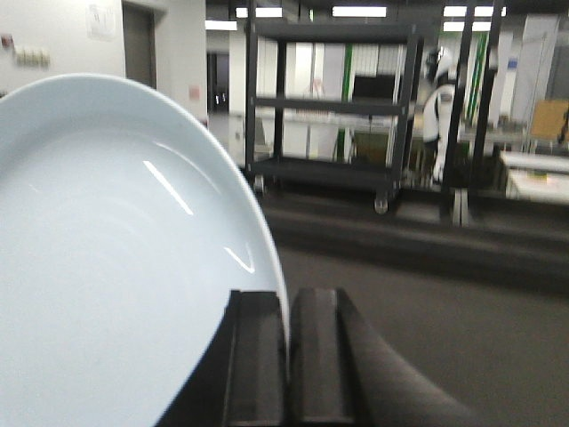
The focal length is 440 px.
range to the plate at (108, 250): 0.157 m.
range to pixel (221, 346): 0.087 m.
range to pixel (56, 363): 0.157 m.
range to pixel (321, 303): 0.103 m.
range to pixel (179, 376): 0.147 m.
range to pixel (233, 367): 0.082 m.
